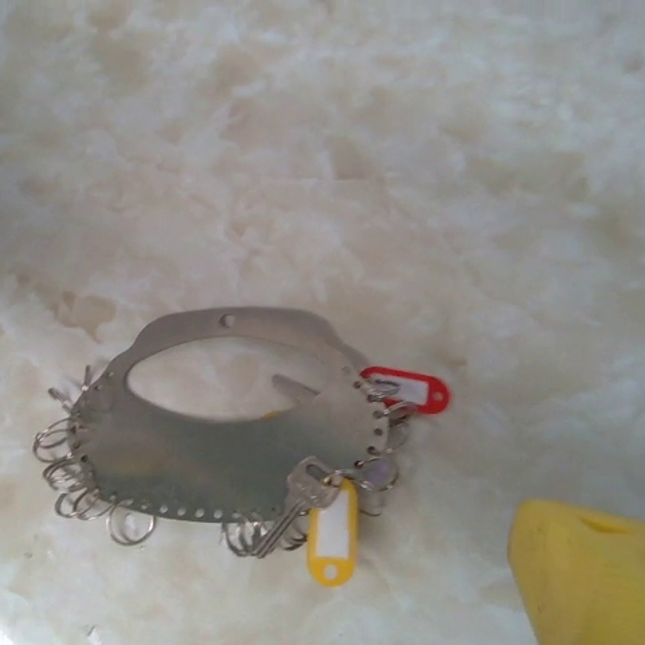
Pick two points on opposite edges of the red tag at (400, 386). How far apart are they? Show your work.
Actual size ~ 4.6 cm
Opposite edges: (363, 376), (449, 401)
Size in the image = sqrt((449 - 363)**2 + (401 - 376)**2) = 90 px
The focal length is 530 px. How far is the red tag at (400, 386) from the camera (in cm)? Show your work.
Depth = focal length * actual size / size in the image = 530 * 4.6 / 90 = 27.1 cm
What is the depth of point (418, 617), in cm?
24.3
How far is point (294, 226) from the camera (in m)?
0.336
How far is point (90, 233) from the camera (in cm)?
35.1
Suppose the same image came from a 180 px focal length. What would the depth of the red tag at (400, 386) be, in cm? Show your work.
Depth = focal length * actual size / size in the image = 180 * 4.6 / 90 = 9.2 cm
